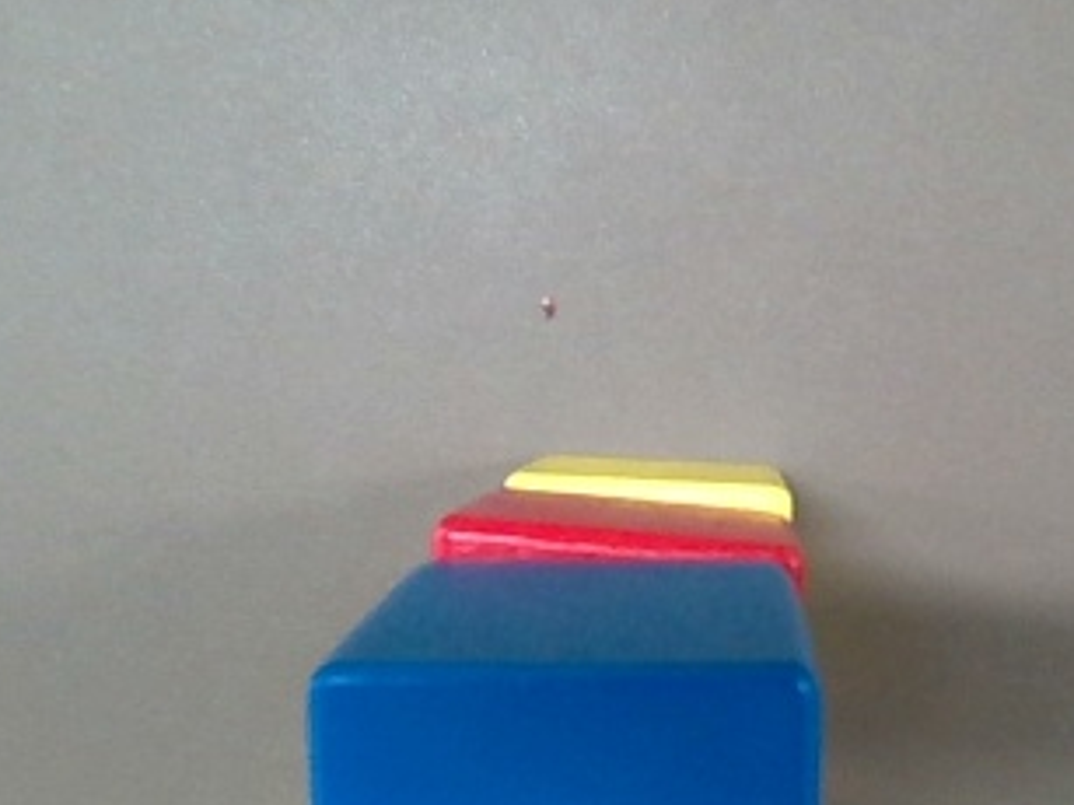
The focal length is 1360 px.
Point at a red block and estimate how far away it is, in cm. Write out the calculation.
Pixel: (512, 523)
Endpoints: (443, 521), (799, 552)
Size in pixels = √((799 − 443)² + (552 − 521)²) = 357 px
Physical size ≈ 5.1 cm
Depth = focal length × physical size ÷ size in pixels = 1360 × 5.1 ÷ 357 = 19.4 cm
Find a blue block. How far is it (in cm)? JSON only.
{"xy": [568, 757], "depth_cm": 12.7}
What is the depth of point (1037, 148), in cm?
26.6
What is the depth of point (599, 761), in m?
0.127
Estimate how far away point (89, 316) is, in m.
0.275
